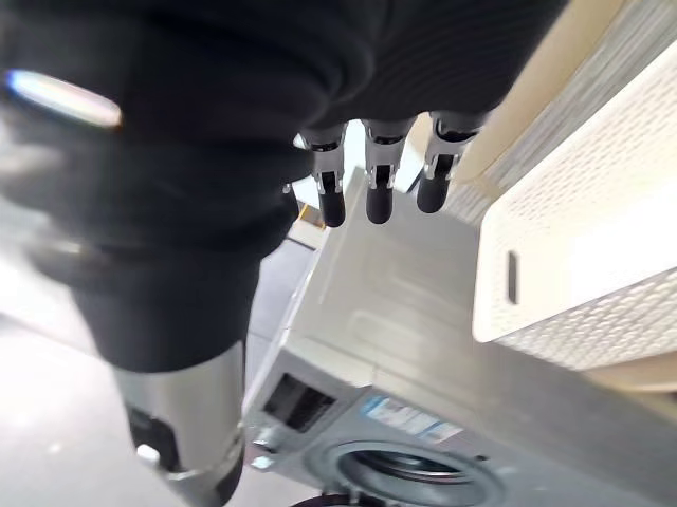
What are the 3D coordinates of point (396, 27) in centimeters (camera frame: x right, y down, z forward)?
(1.5, -5.1, 7.0)

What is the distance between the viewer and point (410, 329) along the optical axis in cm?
48.9

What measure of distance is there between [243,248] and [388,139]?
0.116 m

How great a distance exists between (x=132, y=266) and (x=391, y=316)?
453 millimetres

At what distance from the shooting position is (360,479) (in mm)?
624

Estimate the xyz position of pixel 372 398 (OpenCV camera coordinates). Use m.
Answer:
(0.064, 0.165, 0.428)

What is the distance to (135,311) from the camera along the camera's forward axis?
67 millimetres

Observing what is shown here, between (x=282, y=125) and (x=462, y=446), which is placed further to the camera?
(x=462, y=446)

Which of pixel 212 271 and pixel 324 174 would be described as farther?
pixel 324 174

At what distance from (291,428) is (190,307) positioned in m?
0.514

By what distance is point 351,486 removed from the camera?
2.095 feet

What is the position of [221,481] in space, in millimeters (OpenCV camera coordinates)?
(-36, 76, 119)

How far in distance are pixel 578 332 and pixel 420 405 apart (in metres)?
0.198

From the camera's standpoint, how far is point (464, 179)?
2.628ft

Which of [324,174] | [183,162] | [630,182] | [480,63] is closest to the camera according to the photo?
[183,162]

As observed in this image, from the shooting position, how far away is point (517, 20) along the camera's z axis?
2.90 inches

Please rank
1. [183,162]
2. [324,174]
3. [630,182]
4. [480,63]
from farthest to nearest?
[630,182]
[324,174]
[480,63]
[183,162]

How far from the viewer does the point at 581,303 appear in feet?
1.064

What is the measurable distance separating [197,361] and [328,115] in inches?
3.13

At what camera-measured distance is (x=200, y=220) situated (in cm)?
6.0

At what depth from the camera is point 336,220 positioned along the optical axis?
0.219 m

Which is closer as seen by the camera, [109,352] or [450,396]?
[109,352]

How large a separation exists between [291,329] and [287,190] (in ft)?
1.155
